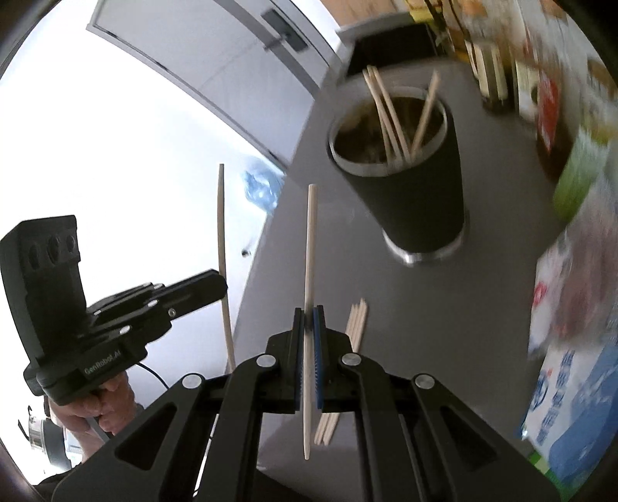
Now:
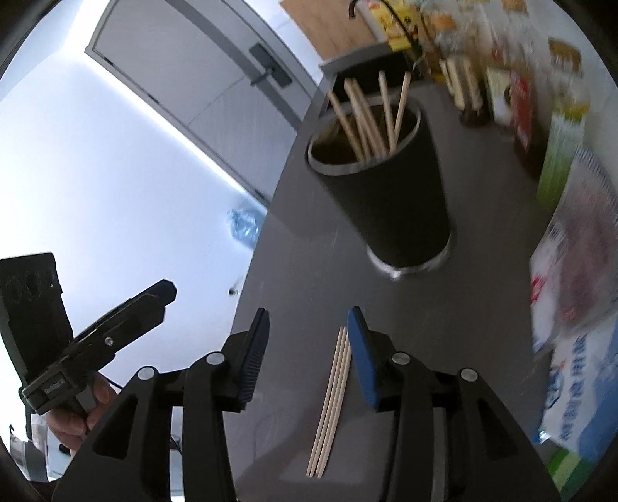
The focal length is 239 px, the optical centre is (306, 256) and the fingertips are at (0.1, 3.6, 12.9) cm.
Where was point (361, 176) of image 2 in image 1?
[383, 179]
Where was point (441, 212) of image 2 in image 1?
[458, 206]
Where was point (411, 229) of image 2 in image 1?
[428, 224]
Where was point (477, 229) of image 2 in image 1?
[491, 221]
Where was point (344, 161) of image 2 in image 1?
[365, 150]
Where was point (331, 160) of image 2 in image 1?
[353, 152]
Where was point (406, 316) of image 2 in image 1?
[415, 303]
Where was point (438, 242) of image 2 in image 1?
[451, 230]
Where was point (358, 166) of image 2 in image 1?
[381, 168]
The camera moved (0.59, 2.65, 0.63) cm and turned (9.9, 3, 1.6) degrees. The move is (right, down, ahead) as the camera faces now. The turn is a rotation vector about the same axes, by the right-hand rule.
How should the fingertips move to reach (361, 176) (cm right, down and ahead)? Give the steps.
In image 1: (383, 179)
Lens distortion: small
With the camera's turn undone = (383, 179) rotated by (-9.9, -3, -1.6) degrees = (365, 222)
Parallax in y = 222 - 176 = 46 px
Pixels from centre = 222 - 256 = -34 px
Depth = (focal length * move down - pixels from centre * move ahead) / parallax = (239 * 2.65 - (-34) * 0.63) / 46 = (633.35 - (-21.42)) / 46 = 654.77 / 46 = 14.2 cm
Right of the camera ≈ 3.5 cm
Down from the camera ≈ -5.1 cm
From the fingertips = (right, down, depth) - fingertips = (3.5, -5.1, 14.2) - (0.1, 3.6, 12.9) = (3.4, -8.7, 1.3) cm
Between the fingers? no
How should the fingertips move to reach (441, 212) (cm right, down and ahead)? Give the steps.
In image 1: (458, 206)
Lens distortion: noticeable, but triangulation still works here
With the camera's turn undone = (458, 206) rotated by (-9.9, -3, -1.6) degrees = (437, 245)
Parallax in y = 245 - 212 = 33 px
Pixels from centre = 245 - 256 = -11 px
Depth = (focal length * move down - pixels from centre * move ahead) / parallax = (239 * 2.65 - (-11) * 0.63) / 33 = (633.35 - (-6.93)) / 33 = 640.28 / 33 = 19.4 cm
Right of the camera ≈ 12.7 cm
Down from the camera ≈ -4.2 cm
From the fingertips = (right, down, depth) - fingertips = (12.7, -4.2, 19.4) - (0.1, 3.6, 12.9) = (12.6, -7.8, 6.5) cm
Between the fingers? no
